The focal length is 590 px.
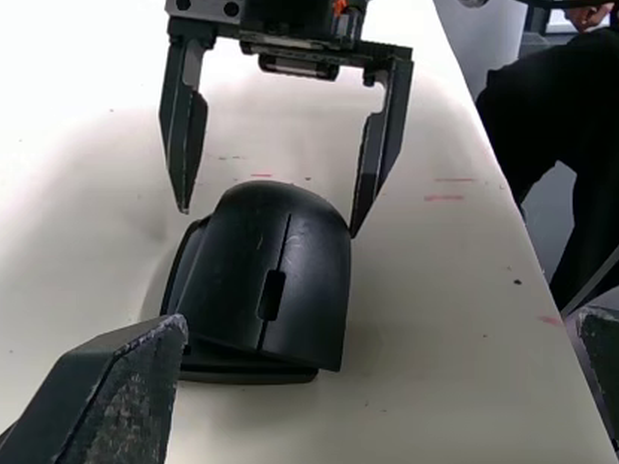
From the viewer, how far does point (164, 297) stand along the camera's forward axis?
0.24 meters

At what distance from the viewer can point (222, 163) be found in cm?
34.2

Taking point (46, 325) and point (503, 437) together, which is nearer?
point (503, 437)

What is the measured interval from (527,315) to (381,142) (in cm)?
9.1

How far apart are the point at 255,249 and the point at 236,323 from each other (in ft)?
0.11

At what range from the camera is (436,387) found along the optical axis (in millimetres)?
198

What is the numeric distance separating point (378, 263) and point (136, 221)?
122mm

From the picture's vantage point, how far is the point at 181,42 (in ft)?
0.82

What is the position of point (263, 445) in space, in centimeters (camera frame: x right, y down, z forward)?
(-1.5, 6.7, 18.1)

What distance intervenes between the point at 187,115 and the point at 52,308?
9.8 cm

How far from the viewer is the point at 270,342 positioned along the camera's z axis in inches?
7.27

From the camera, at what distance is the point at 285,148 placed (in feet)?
1.17

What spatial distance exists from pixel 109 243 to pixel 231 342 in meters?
0.12

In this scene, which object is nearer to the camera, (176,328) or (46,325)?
(176,328)

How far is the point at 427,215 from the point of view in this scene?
29.3 cm

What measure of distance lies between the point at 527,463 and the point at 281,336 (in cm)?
8.6

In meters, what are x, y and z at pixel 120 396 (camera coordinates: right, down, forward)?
(-0.024, 0.020, 0.072)

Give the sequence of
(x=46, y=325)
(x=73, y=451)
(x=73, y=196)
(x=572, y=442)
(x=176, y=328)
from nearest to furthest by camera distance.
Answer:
(x=73, y=451)
(x=176, y=328)
(x=572, y=442)
(x=46, y=325)
(x=73, y=196)

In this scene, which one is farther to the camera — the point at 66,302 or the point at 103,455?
the point at 66,302

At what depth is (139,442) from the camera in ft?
0.26

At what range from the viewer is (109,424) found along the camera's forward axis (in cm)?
6.9

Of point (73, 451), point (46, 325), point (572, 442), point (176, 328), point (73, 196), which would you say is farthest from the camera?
point (73, 196)

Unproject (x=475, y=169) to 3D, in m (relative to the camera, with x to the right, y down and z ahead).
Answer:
(0.094, -0.035, 0.332)
